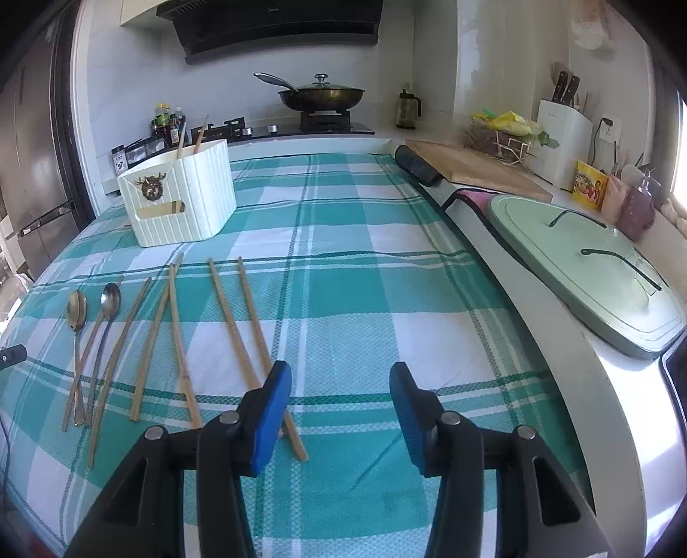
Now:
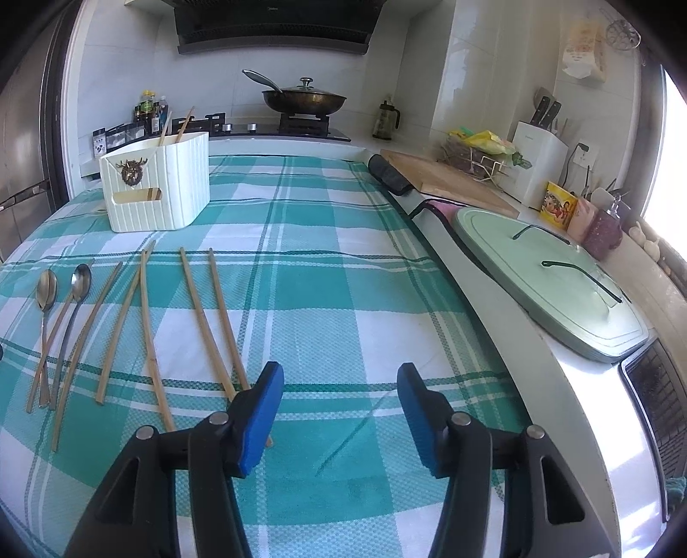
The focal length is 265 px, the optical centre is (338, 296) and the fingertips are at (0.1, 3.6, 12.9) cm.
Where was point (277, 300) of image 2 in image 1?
[310, 307]
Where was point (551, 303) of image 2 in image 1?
[591, 295]
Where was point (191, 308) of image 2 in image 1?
[222, 321]
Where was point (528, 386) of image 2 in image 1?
[569, 385]
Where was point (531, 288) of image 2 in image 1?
[570, 279]
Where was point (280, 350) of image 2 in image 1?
[315, 361]
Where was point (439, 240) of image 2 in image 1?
[474, 232]
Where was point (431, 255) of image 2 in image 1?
[467, 248]
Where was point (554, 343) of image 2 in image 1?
[595, 339]
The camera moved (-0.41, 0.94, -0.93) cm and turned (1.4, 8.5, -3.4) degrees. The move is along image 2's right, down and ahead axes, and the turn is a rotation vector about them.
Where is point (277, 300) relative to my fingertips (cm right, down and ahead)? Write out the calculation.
In image 1: (310, 307)
Lens distortion: small
Corrected for the turn = (310, 307) rotated by (-1.4, -8.5, 3.4) degrees = (268, 311)
Shift in y = 311 - 300 = 11 px
Pixels from centre = 311 - 296 = 15 px
Depth = (focal length * move down - pixels from centre * move ahead) / shift = (265 * 0.94 - 15 * (-0.93)) / 11 = (249.1 - (-13.95)) / 11 = 263.05 / 11 = 23.9 cm
Right of the camera = (x - centre x) * depth / focal length = (277 - 338) * 23.9 / 265 = -5.5 cm
Down from the camera = (y - centre y) * depth / focal length = (300 - 296) * 23.9 / 265 = 0.4 cm
Offset = (right, down, depth) - fingertips = (-5.5, 0.4, 23.9) - (0.1, 3.6, 12.9) = (-5.6, -3.2, 11.0) cm
Would closing now pinch that exact spot? no
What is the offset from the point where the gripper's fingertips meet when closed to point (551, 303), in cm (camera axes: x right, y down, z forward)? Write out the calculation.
In image 1: (591, 295)
Lens distortion: too large to triangulate
Depth by eye ≈ 17.4 cm
Right of the camera ≈ 18.5 cm
Down from the camera ≈ 0.6 cm
Offset = (right, down, depth) - fingertips = (18.5, 0.6, 17.4) - (0.1, 3.6, 12.9) = (18.4, -3.0, 4.5) cm
Would closing now pinch that exact spot? no
